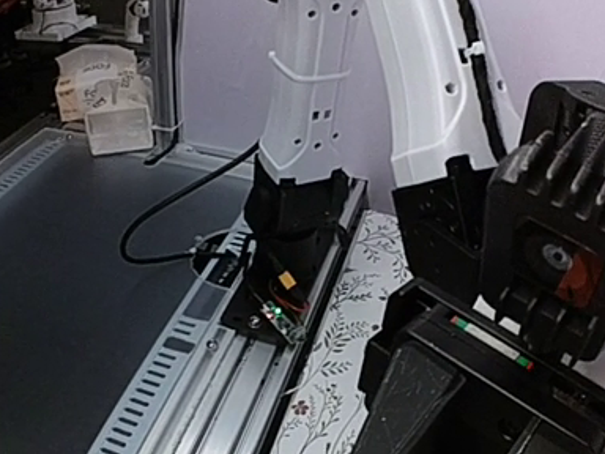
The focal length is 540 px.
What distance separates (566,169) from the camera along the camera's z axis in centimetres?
8.9

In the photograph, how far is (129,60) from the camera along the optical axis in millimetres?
819

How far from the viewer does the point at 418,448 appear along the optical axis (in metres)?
0.134

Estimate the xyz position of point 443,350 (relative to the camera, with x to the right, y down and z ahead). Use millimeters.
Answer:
(40, 35, 146)

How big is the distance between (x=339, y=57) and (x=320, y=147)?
0.256ft

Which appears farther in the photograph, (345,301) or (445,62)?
(345,301)

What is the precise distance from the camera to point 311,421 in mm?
435

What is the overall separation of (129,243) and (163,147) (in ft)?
0.703

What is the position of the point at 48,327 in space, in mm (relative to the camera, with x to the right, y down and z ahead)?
(-257, 95, 494)

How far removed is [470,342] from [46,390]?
0.415m

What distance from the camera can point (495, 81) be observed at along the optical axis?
27.2 centimetres

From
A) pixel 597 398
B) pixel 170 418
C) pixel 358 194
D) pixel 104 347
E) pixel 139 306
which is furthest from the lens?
pixel 358 194

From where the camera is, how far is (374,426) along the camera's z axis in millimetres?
133

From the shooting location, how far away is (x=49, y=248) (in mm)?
588

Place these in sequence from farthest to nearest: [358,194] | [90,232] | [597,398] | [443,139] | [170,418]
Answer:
[358,194]
[90,232]
[170,418]
[443,139]
[597,398]

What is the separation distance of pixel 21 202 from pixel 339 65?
1.607 feet

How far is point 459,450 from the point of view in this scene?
0.154 m

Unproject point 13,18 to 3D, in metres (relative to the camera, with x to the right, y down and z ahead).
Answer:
(-1.522, -1.126, 2.426)

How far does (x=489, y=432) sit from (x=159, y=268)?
1.578ft

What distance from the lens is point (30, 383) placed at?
0.437 meters

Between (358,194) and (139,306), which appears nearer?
(139,306)

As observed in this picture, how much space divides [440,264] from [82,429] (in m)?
0.332

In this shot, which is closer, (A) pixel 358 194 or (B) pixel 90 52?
(A) pixel 358 194
